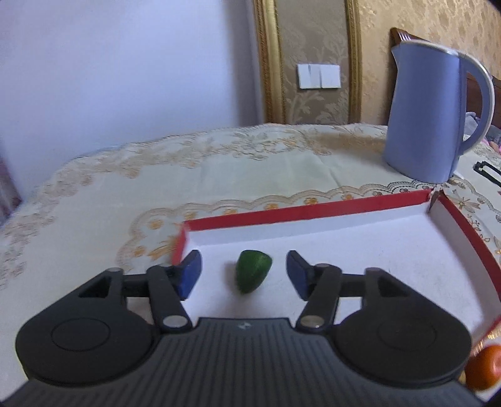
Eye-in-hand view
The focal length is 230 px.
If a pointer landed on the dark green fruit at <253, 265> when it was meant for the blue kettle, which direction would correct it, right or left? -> right
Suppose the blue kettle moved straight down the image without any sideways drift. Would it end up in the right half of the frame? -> yes
